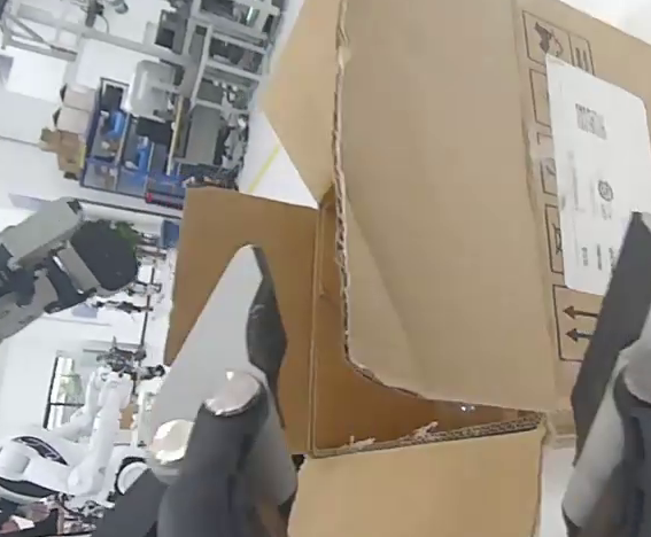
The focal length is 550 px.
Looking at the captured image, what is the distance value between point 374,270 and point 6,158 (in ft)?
21.084

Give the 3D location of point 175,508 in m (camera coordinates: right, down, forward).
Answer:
(-0.020, 0.032, 0.077)

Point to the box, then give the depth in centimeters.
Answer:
[440,126], 19.3 centimeters

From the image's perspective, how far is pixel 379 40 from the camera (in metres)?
0.183

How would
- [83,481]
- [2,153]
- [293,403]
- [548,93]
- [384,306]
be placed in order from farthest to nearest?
[2,153] > [83,481] > [293,403] > [548,93] > [384,306]

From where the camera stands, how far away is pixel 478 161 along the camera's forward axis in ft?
0.662

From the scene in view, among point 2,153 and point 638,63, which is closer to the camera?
point 638,63

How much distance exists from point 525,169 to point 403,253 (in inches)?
3.43

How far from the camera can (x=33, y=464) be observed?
2110 millimetres

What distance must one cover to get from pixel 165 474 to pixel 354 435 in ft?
1.334

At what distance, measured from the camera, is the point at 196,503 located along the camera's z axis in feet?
0.253

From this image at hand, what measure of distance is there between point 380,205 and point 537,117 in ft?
0.377

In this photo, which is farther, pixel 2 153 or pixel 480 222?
pixel 2 153

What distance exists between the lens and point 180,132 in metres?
5.171

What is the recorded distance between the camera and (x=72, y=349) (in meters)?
6.589

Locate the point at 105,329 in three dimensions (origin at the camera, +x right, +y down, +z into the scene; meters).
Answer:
(-2.378, 0.670, 6.554)

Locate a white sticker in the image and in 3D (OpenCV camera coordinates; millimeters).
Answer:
(597,174), at (127, -45, 244)

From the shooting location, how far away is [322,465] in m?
0.407

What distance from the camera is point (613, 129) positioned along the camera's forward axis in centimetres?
25.8
